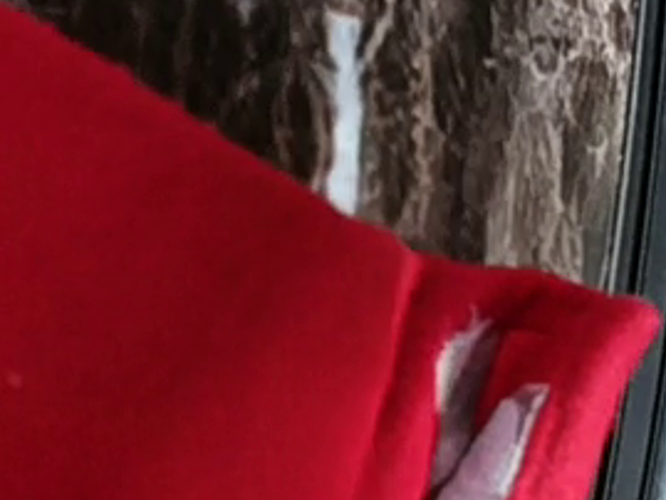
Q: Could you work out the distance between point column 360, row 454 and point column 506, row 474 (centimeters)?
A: 1.6 centimetres
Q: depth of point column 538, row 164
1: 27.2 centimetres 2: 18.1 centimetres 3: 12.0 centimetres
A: 3
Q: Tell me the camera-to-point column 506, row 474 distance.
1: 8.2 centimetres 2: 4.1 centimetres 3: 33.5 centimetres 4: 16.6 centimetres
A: 1
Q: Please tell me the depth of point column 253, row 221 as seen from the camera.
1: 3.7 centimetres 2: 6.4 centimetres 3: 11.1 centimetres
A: 2
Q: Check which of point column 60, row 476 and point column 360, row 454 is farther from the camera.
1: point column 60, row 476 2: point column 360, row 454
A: 2
